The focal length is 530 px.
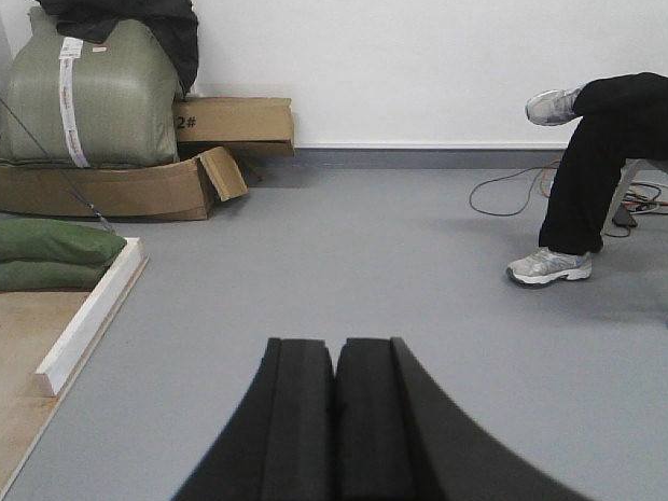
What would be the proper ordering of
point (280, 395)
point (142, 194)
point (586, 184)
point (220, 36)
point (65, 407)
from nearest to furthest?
point (280, 395) → point (65, 407) → point (586, 184) → point (142, 194) → point (220, 36)

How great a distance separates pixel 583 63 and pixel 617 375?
1.505 meters

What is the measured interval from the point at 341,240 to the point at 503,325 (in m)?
0.694

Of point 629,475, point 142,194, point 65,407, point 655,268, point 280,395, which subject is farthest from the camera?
point 142,194

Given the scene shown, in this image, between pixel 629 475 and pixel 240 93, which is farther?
pixel 240 93

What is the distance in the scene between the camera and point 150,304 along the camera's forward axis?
5.488 ft

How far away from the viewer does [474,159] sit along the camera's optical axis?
2.591 meters

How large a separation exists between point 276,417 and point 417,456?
1.04 inches

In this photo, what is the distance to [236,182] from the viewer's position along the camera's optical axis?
224.9 cm

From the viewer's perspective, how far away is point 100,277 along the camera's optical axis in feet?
5.504

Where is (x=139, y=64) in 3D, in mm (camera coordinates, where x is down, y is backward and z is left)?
(-700, -1989, 728)

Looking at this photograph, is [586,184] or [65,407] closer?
[65,407]

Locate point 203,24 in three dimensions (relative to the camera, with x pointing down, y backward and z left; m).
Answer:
(-0.980, -2.290, 0.566)

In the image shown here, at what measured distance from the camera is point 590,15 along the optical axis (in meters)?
2.205

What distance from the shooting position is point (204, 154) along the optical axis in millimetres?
2097

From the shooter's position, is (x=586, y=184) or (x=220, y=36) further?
(x=220, y=36)

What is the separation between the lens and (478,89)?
2399 millimetres

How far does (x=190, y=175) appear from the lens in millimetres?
2053

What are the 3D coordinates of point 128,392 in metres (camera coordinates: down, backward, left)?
(0.356, -1.353, 0.514)

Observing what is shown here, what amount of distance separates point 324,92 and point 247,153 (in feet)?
1.526

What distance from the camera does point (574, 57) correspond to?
2303 mm

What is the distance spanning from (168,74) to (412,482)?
2262mm

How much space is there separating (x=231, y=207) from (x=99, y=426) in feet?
3.899
